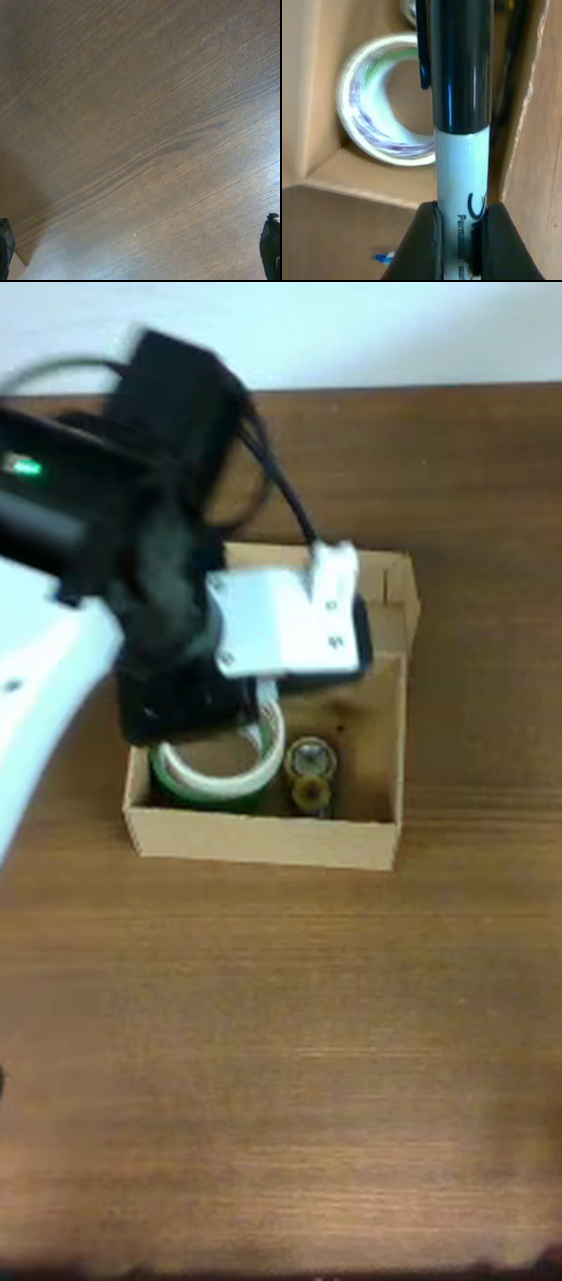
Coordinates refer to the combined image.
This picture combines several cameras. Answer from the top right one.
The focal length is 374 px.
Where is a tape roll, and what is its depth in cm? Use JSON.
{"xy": [359, 112], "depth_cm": 26.6}
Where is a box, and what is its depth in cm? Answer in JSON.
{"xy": [319, 20], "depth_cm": 22.6}
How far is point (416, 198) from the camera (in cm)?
24.5
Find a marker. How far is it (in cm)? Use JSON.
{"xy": [453, 32], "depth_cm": 7.2}
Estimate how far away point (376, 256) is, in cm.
36.6
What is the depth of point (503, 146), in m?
0.305
